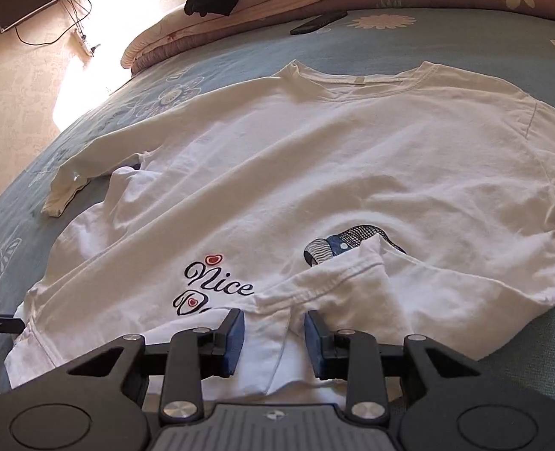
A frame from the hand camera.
> Looking at this photo, what's the depth of pixel 81,221 (m)? Answer in a sentence.
The camera is 0.322 m from pixel 81,221.
> What's the depth of pixel 104,325 in this frame (m)? Tell me briefly.
Roughly 0.224 m from the viewpoint.
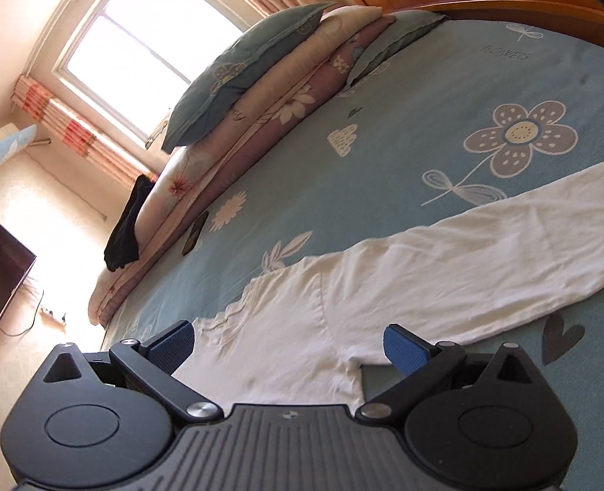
> Looking at this photo, what's the depth of pixel 233,354 (m)? Answer in a sentence.
The camera is 0.413 m from pixel 233,354.
> What's the depth of pixel 287,101 in this frame (m)? Tell me briefly.
Roughly 0.851 m from the viewpoint.
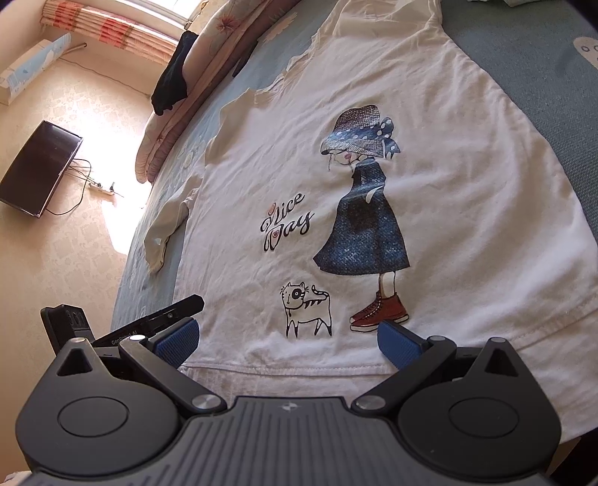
> Looking at this photo, what's the depth of pixel 249,58 (m)? Answer in a sentence.
The camera is 0.710 m from pixel 249,58.
> What's the depth of pixel 280,71 in this frame (m)? Tell me briefly.
Roughly 0.441 m from the viewpoint.
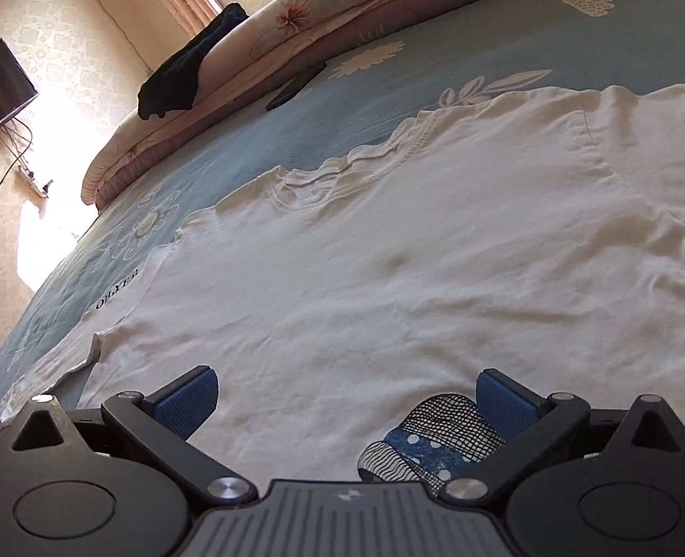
> Looking at this photo, what's the depth of pixel 592,242 (m)? Answer in a sentence.
The camera is 0.161 m from pixel 592,242.
> What's the depth of pixel 577,321 in this frame (m)? Tell me briefly.
Roughly 0.143 m from the viewpoint.
